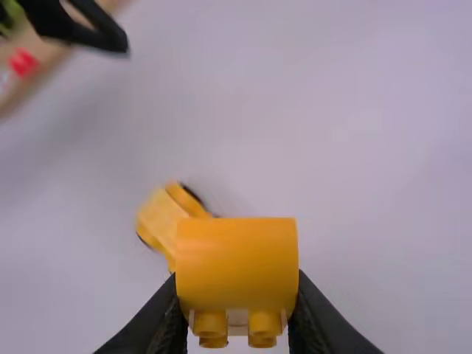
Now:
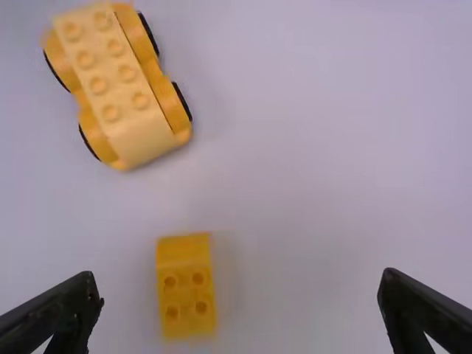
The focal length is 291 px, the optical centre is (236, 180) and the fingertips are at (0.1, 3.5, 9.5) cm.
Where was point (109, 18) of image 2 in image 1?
[166, 199]
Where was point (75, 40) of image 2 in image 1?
[152, 219]
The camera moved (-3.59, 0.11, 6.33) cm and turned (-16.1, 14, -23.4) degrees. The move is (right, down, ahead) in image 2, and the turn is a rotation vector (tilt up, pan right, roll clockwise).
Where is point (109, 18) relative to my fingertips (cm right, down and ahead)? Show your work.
Same point in image 1: (166, 199)
Lens distortion: small
Without the rotation = (166, 199) rotated by (16.1, -14, 23.4) degrees = (97, 66)
Parallax in y = 66 − 18 = 48 px
Pixels from centre = 66 − 180 = -114 px
Depth = (focal length × move down − pixels from centre × move ahead) / parallax = (291 × 0.11 − (-114) × 6.33) / 48 = (32.01 − (-721.62)) / 48 = 753.63 / 48 = 15.7 cm
Right of the camera ≈ -7.0 cm
Down from the camera ≈ -8.9 cm
From the fingertips = (right, down, depth) − fingertips = (-7.0, -8.9, 15.7) − (0.1, 3.5, 9.5) = (-7.1, -12.4, 6.2) cm
Between the fingers? no
